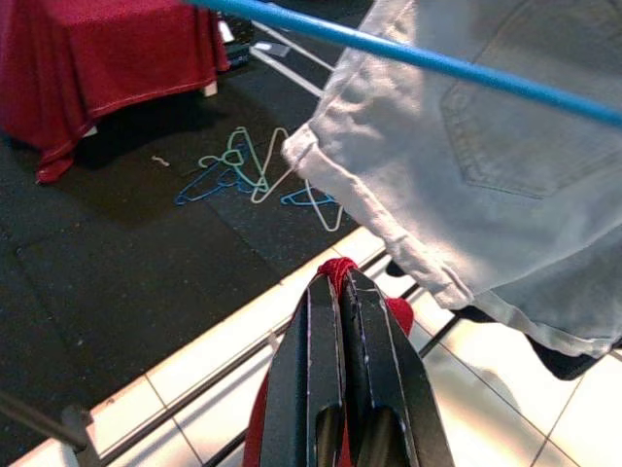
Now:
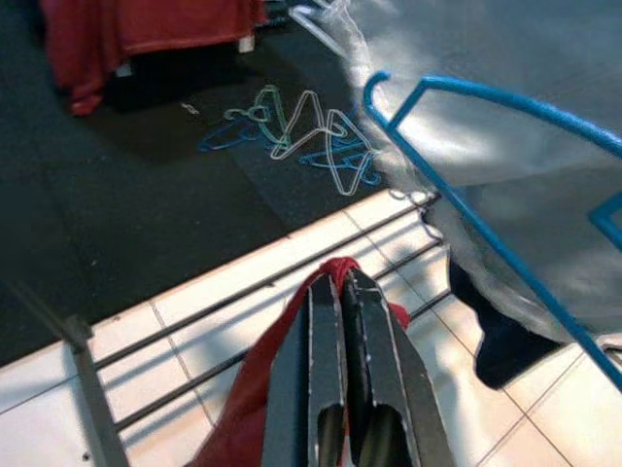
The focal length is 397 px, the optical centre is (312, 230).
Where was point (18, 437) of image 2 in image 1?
out of view
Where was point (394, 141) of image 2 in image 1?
moved
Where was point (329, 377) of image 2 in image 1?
on the gripper
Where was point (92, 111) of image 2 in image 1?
[61, 176]
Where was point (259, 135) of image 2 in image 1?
[236, 180]
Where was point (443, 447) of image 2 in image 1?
on the gripper
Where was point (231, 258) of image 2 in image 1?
[225, 315]
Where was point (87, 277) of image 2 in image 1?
[75, 359]
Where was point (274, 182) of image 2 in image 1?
[258, 227]
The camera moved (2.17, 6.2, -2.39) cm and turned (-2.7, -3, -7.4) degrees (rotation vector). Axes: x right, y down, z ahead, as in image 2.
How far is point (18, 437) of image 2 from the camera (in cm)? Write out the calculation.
Match in image 1: out of view, so can't triangulate
Depth by eye: about 69.5 cm
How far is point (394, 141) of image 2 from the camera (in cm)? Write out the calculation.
Match in image 1: it moved, so can't triangulate
Depth by eye: about 21.7 cm
